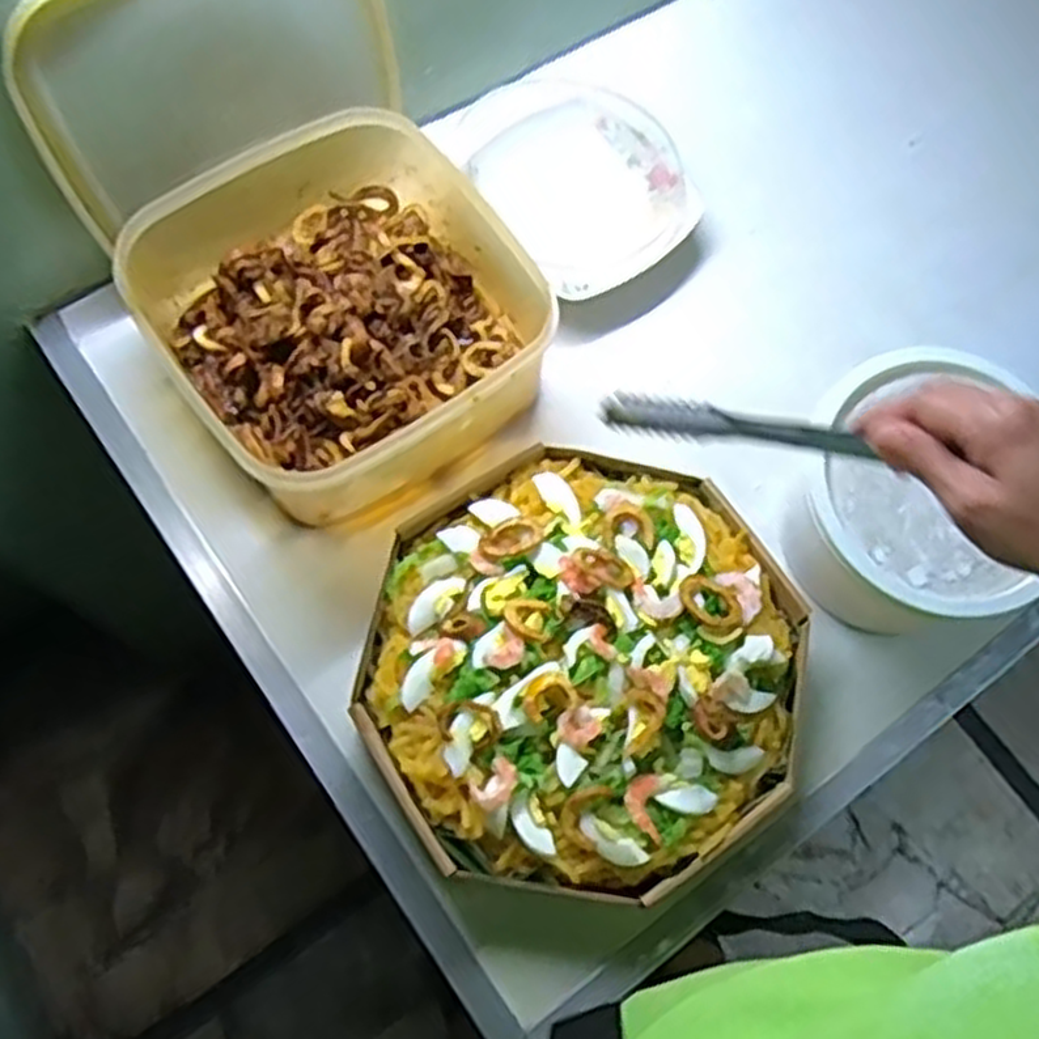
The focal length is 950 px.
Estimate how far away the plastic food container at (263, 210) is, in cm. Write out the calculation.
Edges: (246, 149), (444, 467)
Actual size ≈ 23.7 cm
Size in pixels = √((444 − 246)² + (467 − 149)²) = 375 px
Distance = focal length × actual size ÷ size in pixels = 950 × 23.7 ÷ 375 = 60.0 cm
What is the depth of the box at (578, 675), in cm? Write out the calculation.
Edges: (572, 446), (575, 900)
Actual size ≈ 26.7 cm
Size in pixels = √((575 − 572)² + (900 − 446)²) = 454 px
Distance = focal length × actual size ÷ size in pixels = 950 × 26.7 ÷ 454 = 55.9 cm
